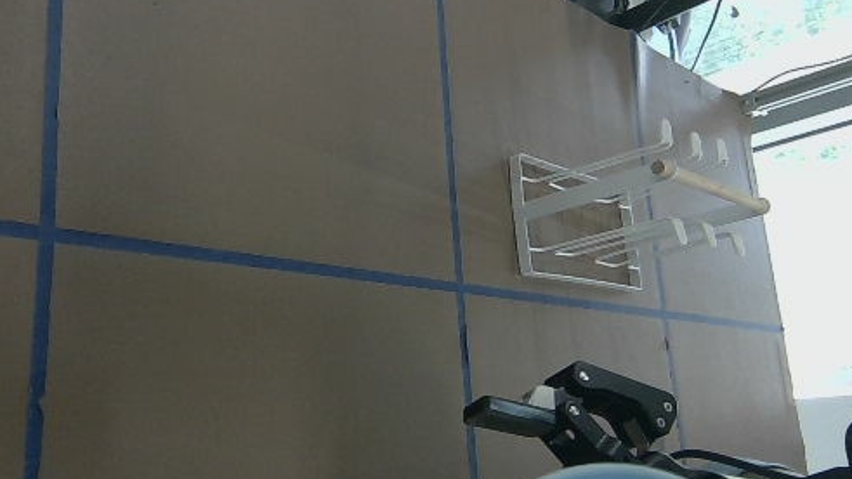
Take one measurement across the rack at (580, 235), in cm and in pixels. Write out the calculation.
True size: about 22.1 cm
Opposite edges: (515, 235), (730, 186)
Size in pixels = sqrt((730 - 515)^2 + (235 - 186)^2) = 221 px
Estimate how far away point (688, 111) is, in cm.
123.0
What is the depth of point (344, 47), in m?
0.73
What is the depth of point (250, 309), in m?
0.59
